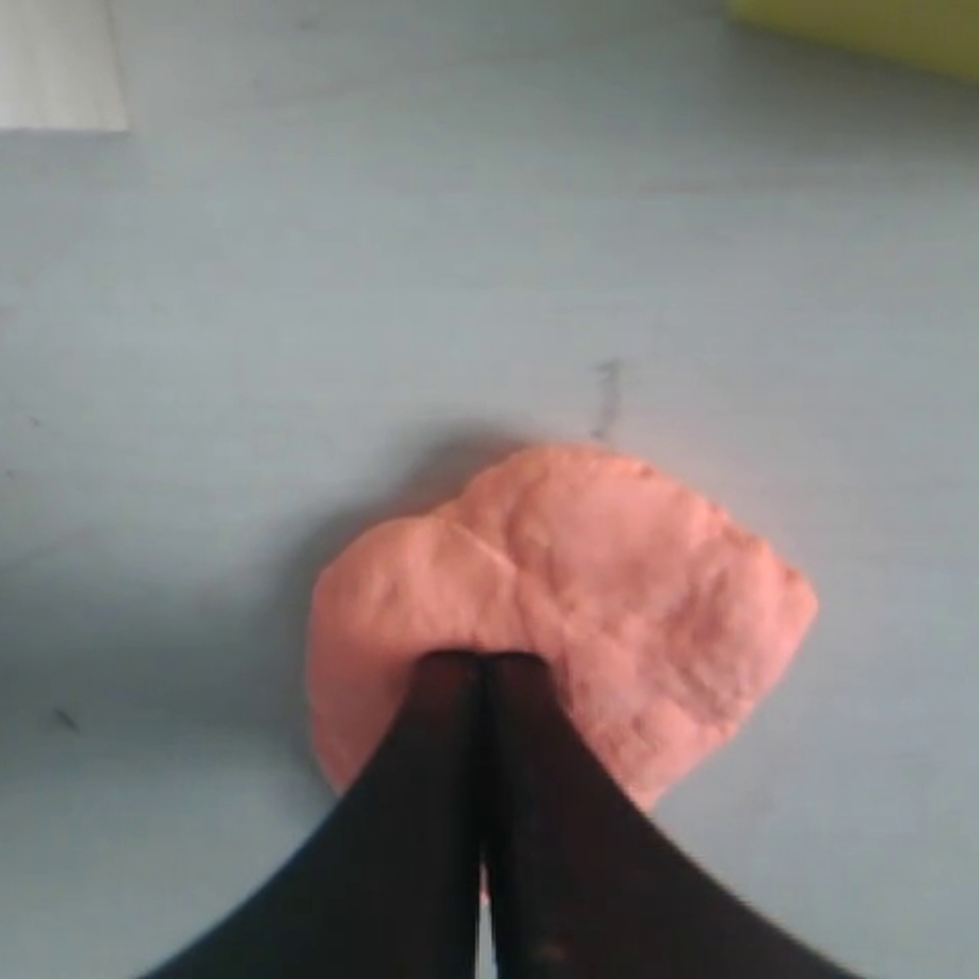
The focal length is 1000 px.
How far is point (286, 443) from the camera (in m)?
0.122
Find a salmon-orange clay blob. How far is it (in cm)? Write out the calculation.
Location: (572, 555)
Edge pixels: (313, 609), (802, 636)
Apparent size = sqrt((802 - 313)^2 + (636 - 609)^2) = 490 px
Actual size ≈ 5.7 cm
Depth = focal length * actual size / apparent size = 1000 * 5.7 / 490 = 11.6 cm
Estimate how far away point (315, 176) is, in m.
0.112
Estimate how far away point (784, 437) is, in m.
0.113
